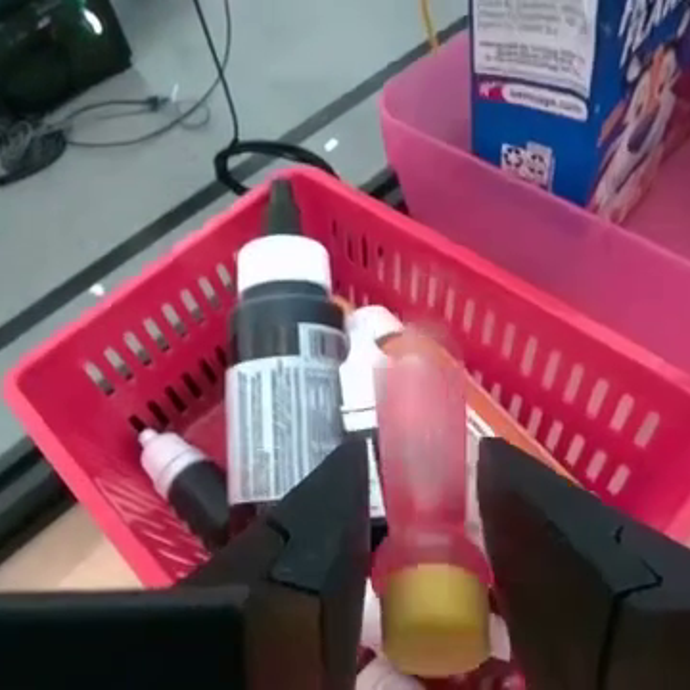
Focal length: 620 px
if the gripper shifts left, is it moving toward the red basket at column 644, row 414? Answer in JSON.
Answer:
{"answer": false}
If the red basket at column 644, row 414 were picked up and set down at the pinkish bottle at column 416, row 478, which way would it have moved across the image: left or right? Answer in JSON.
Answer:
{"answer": "left"}
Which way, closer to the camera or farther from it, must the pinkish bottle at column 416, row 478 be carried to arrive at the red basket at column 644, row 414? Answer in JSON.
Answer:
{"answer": "farther"}
